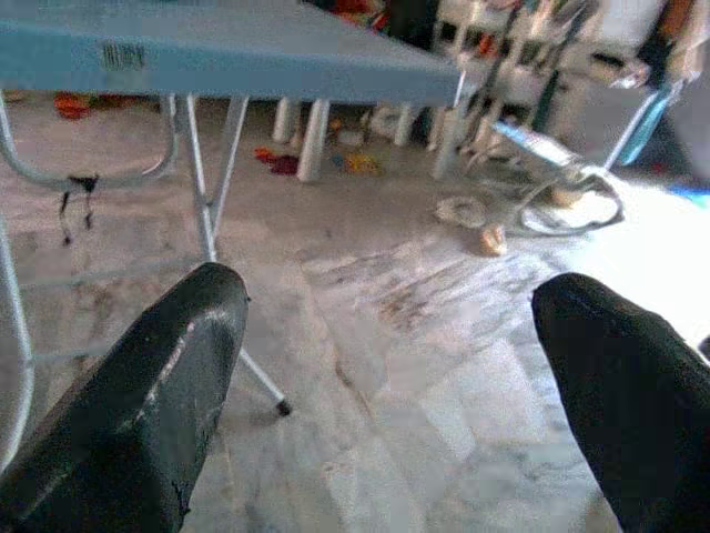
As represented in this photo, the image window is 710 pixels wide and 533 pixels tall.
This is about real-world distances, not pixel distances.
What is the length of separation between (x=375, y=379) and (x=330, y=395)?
0.118 meters

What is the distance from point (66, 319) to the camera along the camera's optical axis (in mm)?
1019

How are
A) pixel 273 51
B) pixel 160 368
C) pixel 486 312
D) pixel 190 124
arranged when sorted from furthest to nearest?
1. pixel 486 312
2. pixel 190 124
3. pixel 273 51
4. pixel 160 368

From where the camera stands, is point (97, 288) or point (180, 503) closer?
point (180, 503)

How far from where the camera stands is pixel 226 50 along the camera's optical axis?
36.6cm

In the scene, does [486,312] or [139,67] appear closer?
[139,67]

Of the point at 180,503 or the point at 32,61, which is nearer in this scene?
the point at 180,503

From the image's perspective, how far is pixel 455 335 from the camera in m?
1.198

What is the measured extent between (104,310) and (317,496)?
0.660 m

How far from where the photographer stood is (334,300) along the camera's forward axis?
122.7 centimetres

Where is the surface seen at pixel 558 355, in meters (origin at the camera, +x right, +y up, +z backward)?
(0.041, -0.019, -0.092)

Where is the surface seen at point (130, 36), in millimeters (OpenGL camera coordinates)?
(-163, 163, -324)

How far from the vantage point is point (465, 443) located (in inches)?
36.60

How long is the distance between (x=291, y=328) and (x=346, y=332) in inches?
5.45

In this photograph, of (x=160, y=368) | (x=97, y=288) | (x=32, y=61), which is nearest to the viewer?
(x=160, y=368)

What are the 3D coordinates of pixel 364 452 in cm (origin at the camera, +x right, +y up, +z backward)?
(1.7, -37.0, -87.6)

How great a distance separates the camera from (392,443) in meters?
0.901

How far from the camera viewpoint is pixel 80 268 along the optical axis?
116.7cm

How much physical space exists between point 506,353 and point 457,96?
0.825 meters

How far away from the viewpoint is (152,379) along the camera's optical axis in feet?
0.201

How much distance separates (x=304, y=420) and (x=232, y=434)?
142mm

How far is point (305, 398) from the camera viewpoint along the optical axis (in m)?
0.954
